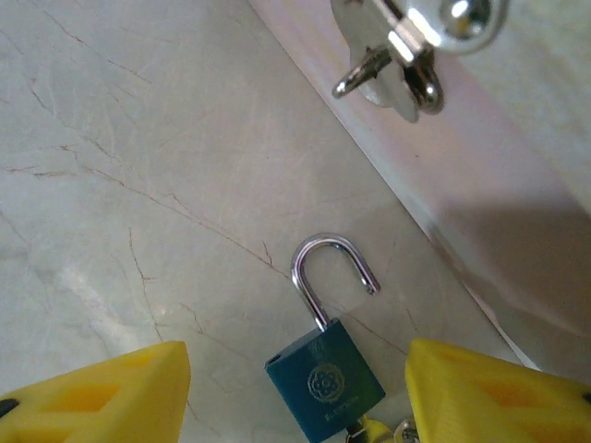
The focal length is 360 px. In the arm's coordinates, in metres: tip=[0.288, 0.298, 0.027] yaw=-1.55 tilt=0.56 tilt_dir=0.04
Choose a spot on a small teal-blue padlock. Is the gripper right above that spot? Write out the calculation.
Small teal-blue padlock: pixel (325, 389)
Going straight down, the gripper lands at: (297, 353)
Offset right in the picture: about 0.008 m
Offset up in the picture: about -0.010 m
Picture right, in the arm's axes = (cos(yaw), sin(yaw)) = (cos(-1.55), sin(-1.55)) = (0.021, -1.000)
Picture up, in the arm's axes = (-sin(yaw), cos(yaw)) = (1.000, 0.021)
Move = offset right * picture right + offset up * picture up = 0.008 * (0.021, -1.000) + (-0.010) * (1.000, 0.021) = (-0.010, -0.008) m
New position = tip + move = (0.288, 0.298) + (-0.010, -0.008) = (0.278, 0.290) m
Distance to move = sqrt((-0.010)^2 + (-0.008)^2) = 0.013 m
Lined up (within 0.02 m)? 0.013 < 0.02, so yes
